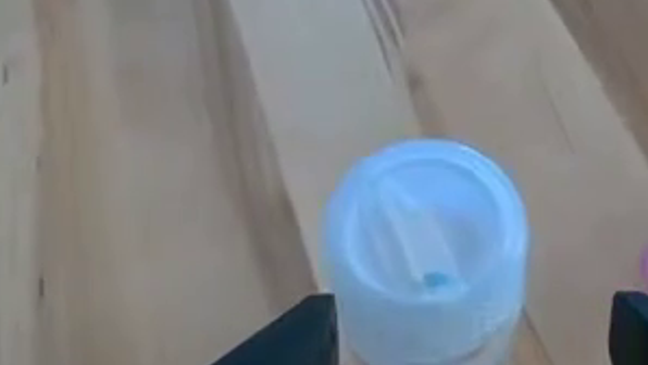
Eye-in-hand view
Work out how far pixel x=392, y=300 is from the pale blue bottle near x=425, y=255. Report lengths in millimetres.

Roughly 9 millimeters.

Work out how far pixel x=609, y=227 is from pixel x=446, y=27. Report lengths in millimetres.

Roughly 75 millimeters.

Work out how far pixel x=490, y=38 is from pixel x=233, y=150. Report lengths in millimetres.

Roughly 78 millimeters.

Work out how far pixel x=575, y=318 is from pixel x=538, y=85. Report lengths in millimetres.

Roughly 66 millimeters.

